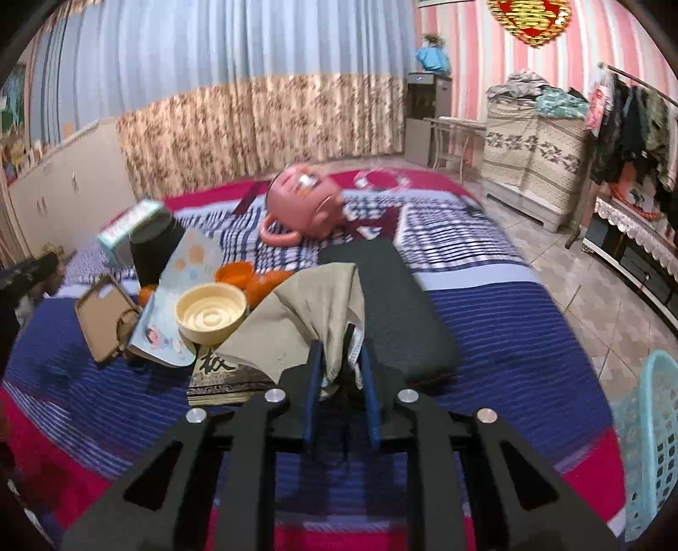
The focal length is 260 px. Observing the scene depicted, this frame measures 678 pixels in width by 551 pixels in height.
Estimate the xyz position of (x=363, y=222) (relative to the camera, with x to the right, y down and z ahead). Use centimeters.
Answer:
(2.9, -6.9, 31.9)

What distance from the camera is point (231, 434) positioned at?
0.059 metres

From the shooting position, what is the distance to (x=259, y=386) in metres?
0.149

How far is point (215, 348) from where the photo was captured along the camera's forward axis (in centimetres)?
17.4

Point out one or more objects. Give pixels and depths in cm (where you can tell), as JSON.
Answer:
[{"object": "dark book", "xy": [225, 373], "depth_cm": 15.6}, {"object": "beige cloth", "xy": [305, 314], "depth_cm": 14.0}, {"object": "cream bowl", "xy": [212, 314], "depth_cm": 18.9}, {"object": "light-blue basket", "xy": [648, 445]}, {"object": "blue leaflet", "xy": [178, 297], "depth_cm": 19.9}]

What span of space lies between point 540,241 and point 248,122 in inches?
95.18

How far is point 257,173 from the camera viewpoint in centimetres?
220.3

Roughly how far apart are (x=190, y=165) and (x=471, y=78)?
273.0 centimetres

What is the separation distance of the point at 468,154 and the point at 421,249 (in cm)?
241.4

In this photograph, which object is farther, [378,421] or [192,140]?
[192,140]

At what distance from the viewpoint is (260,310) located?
15.7 cm

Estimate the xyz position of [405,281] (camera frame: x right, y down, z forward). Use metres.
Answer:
(0.053, 0.003, 0.209)

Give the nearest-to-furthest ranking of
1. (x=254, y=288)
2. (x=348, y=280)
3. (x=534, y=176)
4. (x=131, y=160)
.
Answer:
(x=348, y=280) → (x=254, y=288) → (x=534, y=176) → (x=131, y=160)

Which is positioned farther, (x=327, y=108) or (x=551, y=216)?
(x=327, y=108)

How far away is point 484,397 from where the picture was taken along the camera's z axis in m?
0.141

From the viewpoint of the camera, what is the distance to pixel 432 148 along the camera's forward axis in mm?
2266

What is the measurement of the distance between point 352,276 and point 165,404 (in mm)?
161

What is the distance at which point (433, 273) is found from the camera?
0.238 metres
